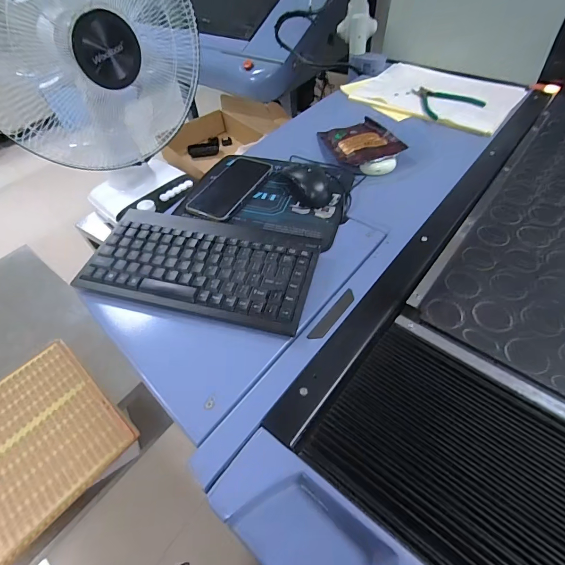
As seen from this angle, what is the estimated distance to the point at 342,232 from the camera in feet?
1.60

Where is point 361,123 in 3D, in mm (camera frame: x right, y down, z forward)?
(163, -327, 696)

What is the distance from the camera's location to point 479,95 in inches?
28.02

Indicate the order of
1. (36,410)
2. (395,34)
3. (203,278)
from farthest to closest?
(395,34)
(36,410)
(203,278)

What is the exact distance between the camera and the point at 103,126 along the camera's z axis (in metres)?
0.83

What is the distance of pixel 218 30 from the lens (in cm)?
154.5

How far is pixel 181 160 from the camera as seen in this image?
1.11 m

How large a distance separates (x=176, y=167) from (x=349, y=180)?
2.245ft

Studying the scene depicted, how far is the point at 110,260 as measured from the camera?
1.467ft

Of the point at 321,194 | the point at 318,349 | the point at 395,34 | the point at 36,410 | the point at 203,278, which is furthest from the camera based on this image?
the point at 395,34

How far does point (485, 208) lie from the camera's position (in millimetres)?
500

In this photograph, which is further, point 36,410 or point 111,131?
point 111,131

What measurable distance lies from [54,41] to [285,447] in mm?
847

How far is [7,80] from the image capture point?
2.123 feet

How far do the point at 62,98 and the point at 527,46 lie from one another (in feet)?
3.25

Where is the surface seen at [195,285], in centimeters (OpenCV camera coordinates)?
(-10.6, 0.4, 41.5)

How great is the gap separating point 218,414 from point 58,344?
554 millimetres

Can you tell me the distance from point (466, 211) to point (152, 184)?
0.84 metres

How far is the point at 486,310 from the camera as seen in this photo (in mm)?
392

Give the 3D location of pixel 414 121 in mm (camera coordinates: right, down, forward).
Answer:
(266, -324, 683)

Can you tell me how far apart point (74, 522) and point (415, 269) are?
83.2 centimetres

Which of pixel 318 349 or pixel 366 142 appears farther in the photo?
pixel 366 142

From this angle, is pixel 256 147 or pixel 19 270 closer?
pixel 256 147
